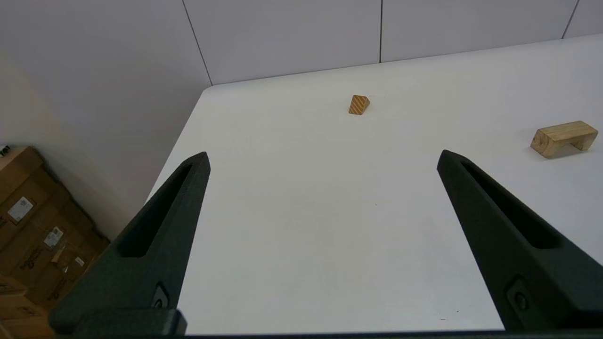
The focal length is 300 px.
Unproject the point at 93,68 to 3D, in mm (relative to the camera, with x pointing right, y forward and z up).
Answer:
(-497, 702, 244)

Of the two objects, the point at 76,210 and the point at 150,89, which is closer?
the point at 150,89

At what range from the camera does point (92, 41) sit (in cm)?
66.0

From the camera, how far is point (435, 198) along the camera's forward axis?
37.7 centimetres

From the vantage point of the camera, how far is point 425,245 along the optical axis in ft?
1.079

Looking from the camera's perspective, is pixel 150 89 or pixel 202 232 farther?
pixel 150 89

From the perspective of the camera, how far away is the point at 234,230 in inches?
14.90

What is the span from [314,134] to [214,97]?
0.937ft

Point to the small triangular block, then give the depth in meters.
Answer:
[358, 104], 0.541 meters

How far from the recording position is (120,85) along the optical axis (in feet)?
2.396

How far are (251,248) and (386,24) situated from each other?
0.554m

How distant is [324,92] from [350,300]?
0.442 meters

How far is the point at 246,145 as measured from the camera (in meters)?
0.516

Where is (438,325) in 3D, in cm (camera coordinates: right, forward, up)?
(11.7, 26.7, -13.5)

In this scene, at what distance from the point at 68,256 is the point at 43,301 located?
14.8 centimetres

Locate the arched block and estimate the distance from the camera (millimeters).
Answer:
(563, 138), 383 millimeters

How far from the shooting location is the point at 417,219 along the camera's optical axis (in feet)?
1.170

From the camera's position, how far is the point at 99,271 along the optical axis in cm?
7.0

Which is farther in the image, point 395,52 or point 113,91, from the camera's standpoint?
point 113,91
